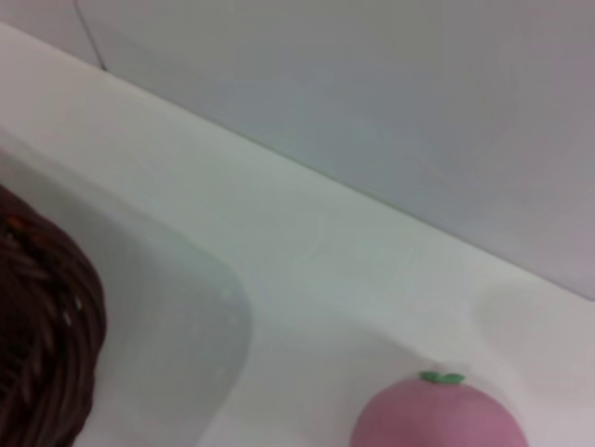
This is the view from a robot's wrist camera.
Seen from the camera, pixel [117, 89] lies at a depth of 15 in.
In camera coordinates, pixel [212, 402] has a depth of 11 in.
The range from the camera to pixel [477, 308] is 12 in.
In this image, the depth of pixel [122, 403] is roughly 11 in.
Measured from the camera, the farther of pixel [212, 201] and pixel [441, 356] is pixel [212, 201].
